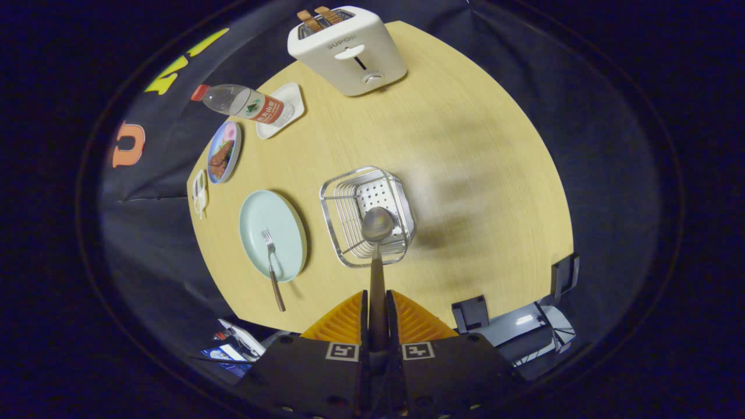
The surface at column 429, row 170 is 0.0 cm above the table.
